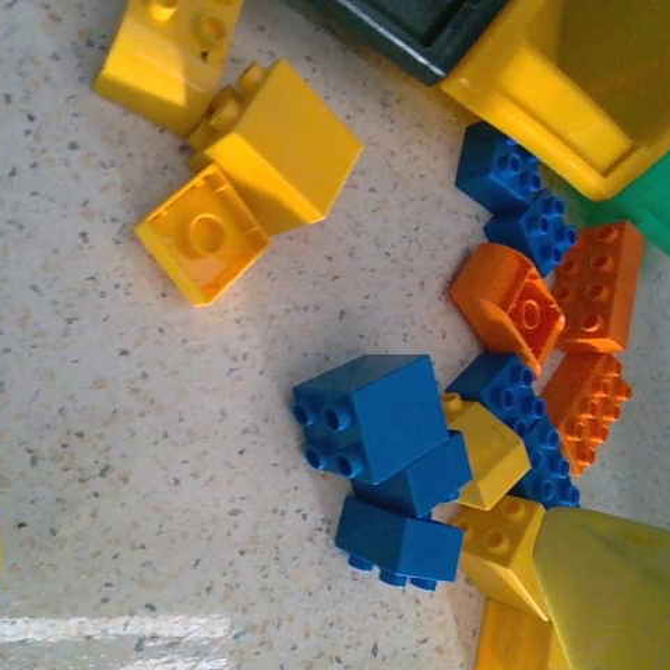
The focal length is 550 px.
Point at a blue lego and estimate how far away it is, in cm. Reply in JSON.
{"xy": [500, 177], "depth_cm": 23.4}
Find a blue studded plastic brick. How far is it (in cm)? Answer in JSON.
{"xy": [370, 415], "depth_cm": 17.2}
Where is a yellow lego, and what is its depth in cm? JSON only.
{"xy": [282, 147], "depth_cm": 15.8}
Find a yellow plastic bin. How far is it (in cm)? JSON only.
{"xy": [561, 76], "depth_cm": 21.1}
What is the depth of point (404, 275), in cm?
22.7
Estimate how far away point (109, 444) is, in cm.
16.0
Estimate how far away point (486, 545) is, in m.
0.22
